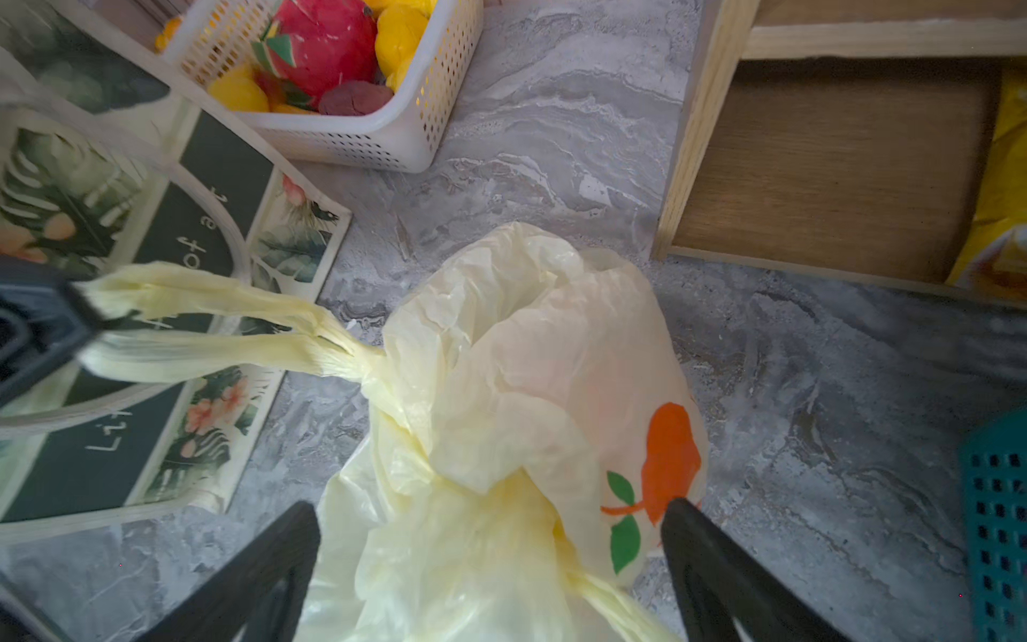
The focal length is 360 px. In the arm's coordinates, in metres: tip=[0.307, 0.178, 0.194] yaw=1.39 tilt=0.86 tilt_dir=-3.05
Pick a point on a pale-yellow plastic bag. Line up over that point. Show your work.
Pale-yellow plastic bag: at (508, 335)
Where the gripper would land: (562, 478)
Offset right in the image ≈ 0.003 m
Offset up in the image ≈ 0.052 m
Image right, in the arm's axes = (cos(yaw), sin(yaw)) = (cos(1.39), sin(1.39)) = (0.180, 0.984)
Image up, in the arm's axes = (-sin(yaw), cos(yaw)) = (-0.984, 0.180)
Move = offset right × image right + offset up × image up = 0.003 × (0.180, 0.984) + 0.052 × (-0.984, 0.180) = (-0.051, 0.012) m
New position = tip + move = (0.307, 0.178) + (-0.051, 0.012) = (0.256, 0.190) m
Distance to move = √((-0.051)² + 0.012²) = 0.052 m
Already lined up (within 0.02 m)? 0.052 ≥ 0.02, so no
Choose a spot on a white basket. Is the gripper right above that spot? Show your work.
White basket: at (390, 139)
Where the gripper would land: (562, 478)
Offset right in the image ≈ -0.112 m
Offset up in the image ≈ 0.246 m
Image right, in the arm's axes = (cos(yaw), sin(yaw)) = (cos(1.39), sin(1.39)) = (0.180, 0.984)
Image up, in the arm's axes = (-sin(yaw), cos(yaw)) = (-0.984, 0.180)
Move = offset right × image right + offset up × image up = -0.112 × (0.180, 0.984) + 0.246 × (-0.984, 0.180) = (-0.262, -0.066) m
New position = tip + move = (0.307, 0.178) + (-0.262, -0.066) = (0.045, 0.112) m
Distance to move = √((-0.262)² + (-0.066)²) = 0.270 m
Lined up (within 0.02 m)? 0.270 ≥ 0.02, so no
